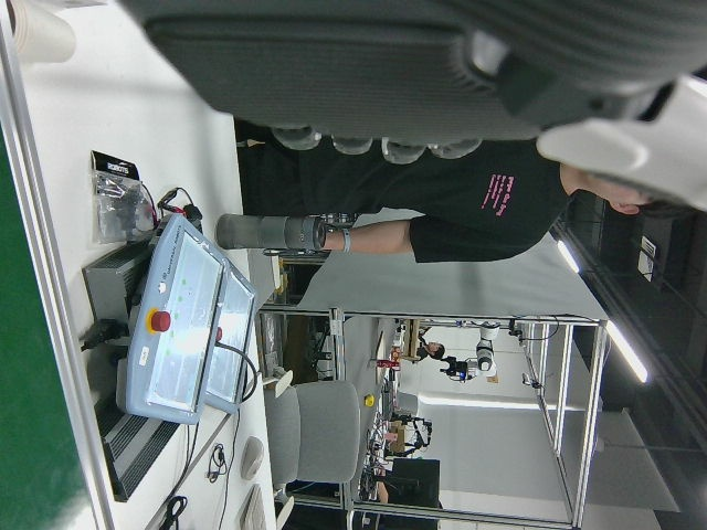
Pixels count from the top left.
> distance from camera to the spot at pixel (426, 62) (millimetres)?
78 mm
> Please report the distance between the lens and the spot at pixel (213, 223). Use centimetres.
104.0 cm
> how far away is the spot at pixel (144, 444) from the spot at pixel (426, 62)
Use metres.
0.785 m
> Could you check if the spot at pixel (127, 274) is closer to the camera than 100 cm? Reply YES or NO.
YES
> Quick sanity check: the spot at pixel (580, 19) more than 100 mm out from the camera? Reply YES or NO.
NO
